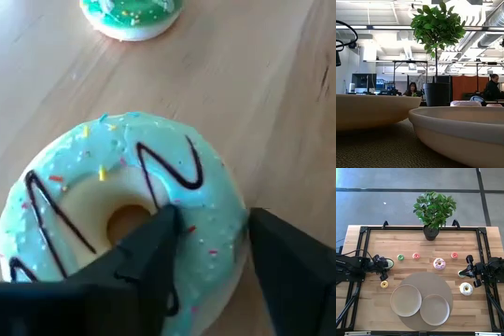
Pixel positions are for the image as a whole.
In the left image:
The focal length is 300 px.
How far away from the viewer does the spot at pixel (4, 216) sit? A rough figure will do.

I'd estimate 4 inches.

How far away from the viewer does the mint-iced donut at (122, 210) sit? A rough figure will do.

I'd estimate 4 inches.

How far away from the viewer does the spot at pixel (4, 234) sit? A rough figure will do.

I'd estimate 4 inches.

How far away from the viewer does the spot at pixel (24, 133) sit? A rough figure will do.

I'd estimate 5 inches.

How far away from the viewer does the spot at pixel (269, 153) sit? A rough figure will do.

I'd estimate 5 inches.

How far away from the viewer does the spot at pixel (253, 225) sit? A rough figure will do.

I'd estimate 4 inches.

